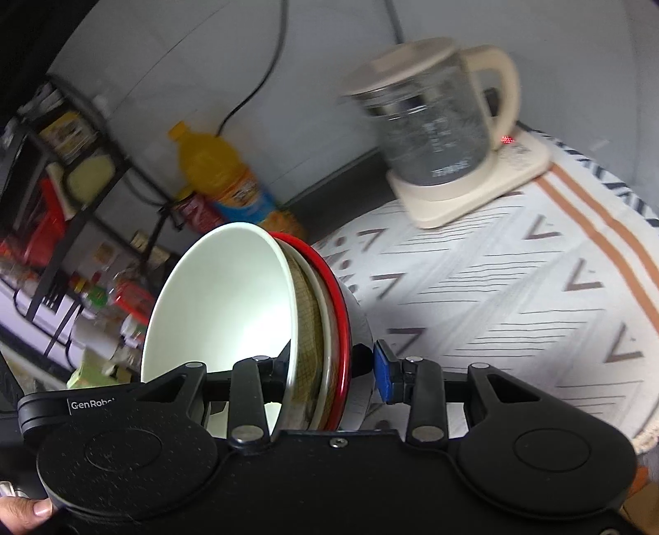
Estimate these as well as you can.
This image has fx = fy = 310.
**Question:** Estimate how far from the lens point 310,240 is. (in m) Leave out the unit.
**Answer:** 0.493

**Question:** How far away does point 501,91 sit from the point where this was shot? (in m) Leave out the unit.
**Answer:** 0.301

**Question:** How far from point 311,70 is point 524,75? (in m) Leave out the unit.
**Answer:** 0.392

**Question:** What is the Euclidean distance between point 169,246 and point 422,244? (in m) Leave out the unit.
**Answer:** 0.428

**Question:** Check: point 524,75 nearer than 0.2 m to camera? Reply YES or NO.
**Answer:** NO.

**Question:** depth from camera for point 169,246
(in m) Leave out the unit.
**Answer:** 0.493

